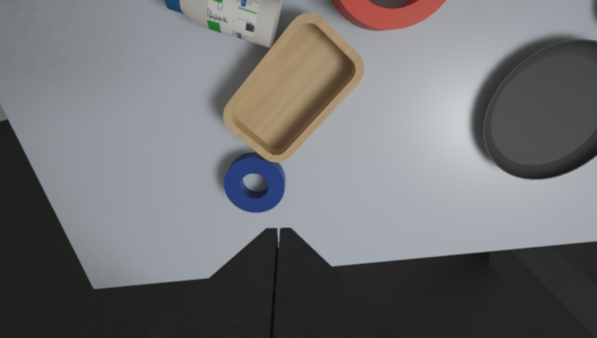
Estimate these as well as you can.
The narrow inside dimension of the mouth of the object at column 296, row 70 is 0.068 m.
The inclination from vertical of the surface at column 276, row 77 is 90°.
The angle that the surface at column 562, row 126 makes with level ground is 0°.
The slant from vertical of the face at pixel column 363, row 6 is 90°.
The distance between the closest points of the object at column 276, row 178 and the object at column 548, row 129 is 0.220 m.
